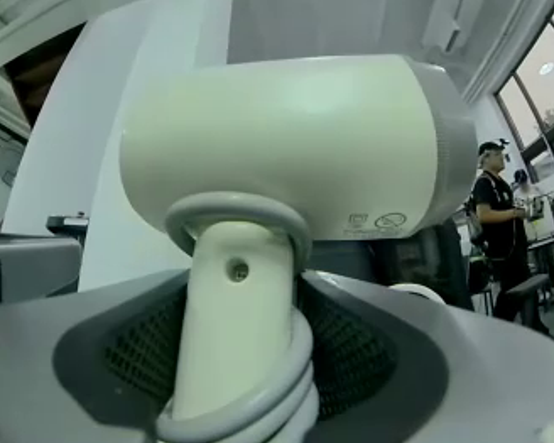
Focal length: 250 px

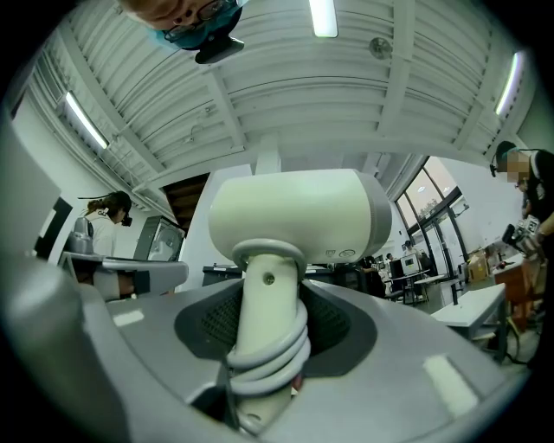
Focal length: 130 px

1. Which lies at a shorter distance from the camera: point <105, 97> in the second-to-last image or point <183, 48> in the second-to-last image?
point <183, 48> in the second-to-last image
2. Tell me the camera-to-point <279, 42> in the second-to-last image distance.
roughly 4.287 m
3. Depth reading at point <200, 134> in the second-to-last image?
roughly 0.084 m
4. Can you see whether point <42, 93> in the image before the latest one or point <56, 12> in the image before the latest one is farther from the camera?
point <42, 93> in the image before the latest one
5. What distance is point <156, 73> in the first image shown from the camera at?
roughly 0.565 m
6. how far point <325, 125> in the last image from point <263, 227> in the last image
roughly 1.952 m
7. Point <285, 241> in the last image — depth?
roughly 0.090 m
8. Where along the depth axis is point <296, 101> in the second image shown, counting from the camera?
roughly 1.217 m
